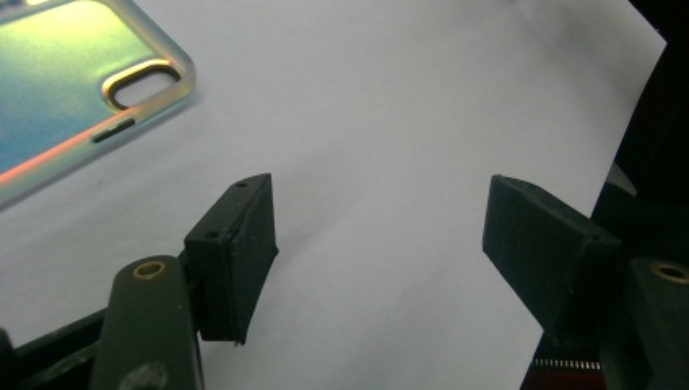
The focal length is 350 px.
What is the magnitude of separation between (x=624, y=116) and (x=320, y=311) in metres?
0.343

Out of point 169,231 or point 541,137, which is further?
point 541,137

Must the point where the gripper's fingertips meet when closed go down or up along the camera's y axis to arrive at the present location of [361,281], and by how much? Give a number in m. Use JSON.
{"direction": "down", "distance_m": 0.036}

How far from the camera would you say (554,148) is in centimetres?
25.6

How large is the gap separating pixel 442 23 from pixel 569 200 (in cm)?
15.5

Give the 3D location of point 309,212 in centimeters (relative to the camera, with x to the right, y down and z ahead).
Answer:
(-1.6, 0.7, 15.8)

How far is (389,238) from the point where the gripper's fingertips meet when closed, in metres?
0.062

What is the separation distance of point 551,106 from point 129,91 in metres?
0.286

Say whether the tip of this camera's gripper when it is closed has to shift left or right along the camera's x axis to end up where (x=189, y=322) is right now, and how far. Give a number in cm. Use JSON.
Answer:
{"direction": "left", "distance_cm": 3.5}

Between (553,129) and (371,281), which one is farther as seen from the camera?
(553,129)

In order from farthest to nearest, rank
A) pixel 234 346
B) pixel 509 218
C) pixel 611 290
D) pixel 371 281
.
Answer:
pixel 371 281, pixel 234 346, pixel 509 218, pixel 611 290

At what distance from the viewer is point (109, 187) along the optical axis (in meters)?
0.129

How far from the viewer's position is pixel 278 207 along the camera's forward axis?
0.153 m

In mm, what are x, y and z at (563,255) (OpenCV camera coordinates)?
(47, 13, 76)

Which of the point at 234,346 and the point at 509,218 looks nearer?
the point at 509,218

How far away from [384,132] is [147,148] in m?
0.115

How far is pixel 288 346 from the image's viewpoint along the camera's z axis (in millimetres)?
133

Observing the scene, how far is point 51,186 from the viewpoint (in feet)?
0.399

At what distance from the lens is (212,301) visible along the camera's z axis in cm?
7.2

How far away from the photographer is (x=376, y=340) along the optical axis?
0.486 ft

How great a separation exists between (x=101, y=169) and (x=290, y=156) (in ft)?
0.243

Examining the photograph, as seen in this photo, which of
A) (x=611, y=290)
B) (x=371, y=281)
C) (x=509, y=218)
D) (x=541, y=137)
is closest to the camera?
(x=611, y=290)

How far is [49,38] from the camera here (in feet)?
0.457

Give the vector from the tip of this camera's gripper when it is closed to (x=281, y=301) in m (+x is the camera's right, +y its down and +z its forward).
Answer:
(-0.035, 0.040, 0.027)

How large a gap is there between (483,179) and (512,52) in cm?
13.7

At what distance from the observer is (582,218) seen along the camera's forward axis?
7.7 centimetres

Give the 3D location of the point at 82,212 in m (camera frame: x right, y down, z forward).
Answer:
(-0.092, 0.006, 0.123)
